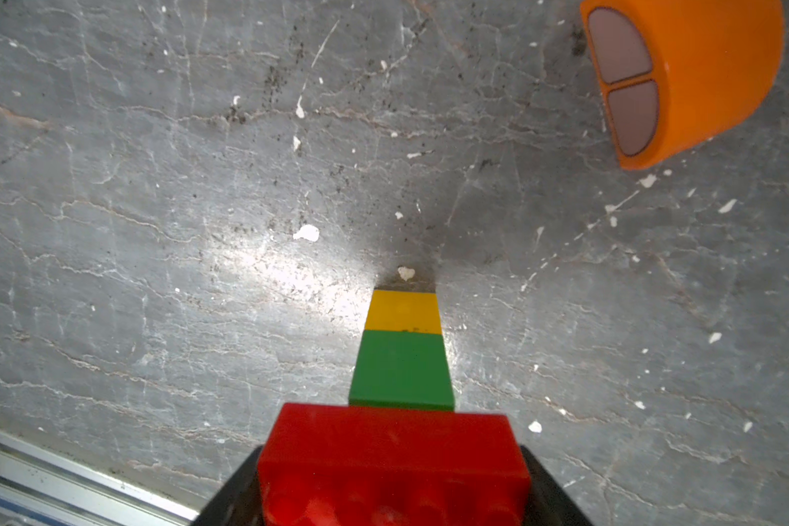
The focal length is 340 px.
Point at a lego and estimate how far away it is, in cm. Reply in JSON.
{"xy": [387, 487], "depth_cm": 7.8}
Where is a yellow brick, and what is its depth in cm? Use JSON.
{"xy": [400, 312], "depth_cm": 14.7}
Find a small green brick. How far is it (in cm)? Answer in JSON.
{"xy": [400, 376], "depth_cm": 11.0}
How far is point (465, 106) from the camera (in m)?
0.142
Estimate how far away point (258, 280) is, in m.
0.173
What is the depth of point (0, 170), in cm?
16.4
